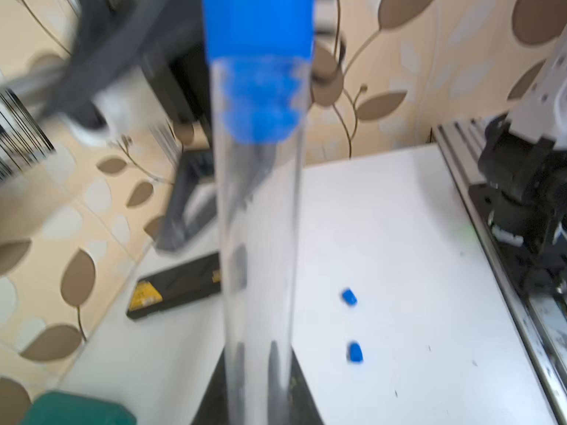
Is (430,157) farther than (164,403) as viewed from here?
Yes

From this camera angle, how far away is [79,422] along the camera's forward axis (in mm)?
305

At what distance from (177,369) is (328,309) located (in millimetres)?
255

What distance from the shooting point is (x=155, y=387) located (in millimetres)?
367

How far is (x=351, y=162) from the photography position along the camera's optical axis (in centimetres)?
62.1

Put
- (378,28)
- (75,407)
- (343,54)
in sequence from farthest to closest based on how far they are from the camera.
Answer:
(343,54) → (378,28) → (75,407)

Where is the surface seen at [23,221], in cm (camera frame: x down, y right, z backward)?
(1.6, -48.9, -41.6)

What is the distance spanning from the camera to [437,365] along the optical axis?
302 millimetres

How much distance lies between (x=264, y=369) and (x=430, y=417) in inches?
12.16

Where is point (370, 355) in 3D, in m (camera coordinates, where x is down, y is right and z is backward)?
(0.170, 0.108, -0.326)

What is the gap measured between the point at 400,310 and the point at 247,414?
346 mm

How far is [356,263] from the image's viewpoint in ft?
1.387

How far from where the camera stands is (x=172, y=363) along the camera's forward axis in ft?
1.272

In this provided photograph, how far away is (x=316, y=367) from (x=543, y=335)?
0.249 meters

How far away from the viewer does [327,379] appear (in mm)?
319

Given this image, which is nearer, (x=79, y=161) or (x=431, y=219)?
(x=431, y=219)

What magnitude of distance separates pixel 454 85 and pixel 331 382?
23.30 inches

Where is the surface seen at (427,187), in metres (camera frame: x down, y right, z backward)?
(-0.044, 0.266, -0.494)

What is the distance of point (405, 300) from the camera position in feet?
1.187

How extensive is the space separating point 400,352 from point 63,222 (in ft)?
2.107

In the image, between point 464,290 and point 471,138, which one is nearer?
point 464,290

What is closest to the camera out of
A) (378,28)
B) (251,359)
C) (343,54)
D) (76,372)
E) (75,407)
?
(251,359)

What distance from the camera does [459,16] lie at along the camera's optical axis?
19.24 inches
